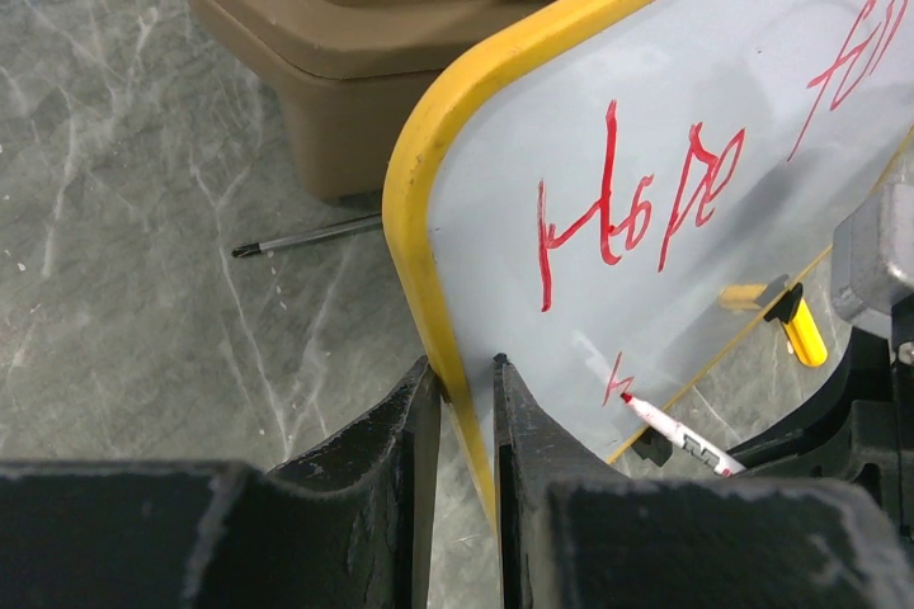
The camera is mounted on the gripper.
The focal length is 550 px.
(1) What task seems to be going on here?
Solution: A robot seems to be writing on a whiteboard with a red marker while a gripper is at the board's edge.
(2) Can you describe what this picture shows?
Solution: A black gripper is at the edge of a yellow-framed whiteboard with red handwriting, while a red marker touches the board and a screwdriver-like tool lies on the grey marbled floor near a brown container.
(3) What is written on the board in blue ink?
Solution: The writing on the board is in red ink, not blue.
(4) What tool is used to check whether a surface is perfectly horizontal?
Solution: A spirit level
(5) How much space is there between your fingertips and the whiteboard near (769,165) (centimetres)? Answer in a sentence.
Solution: Distance is 13.2 cm.
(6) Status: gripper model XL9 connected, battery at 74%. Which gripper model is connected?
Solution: XL9
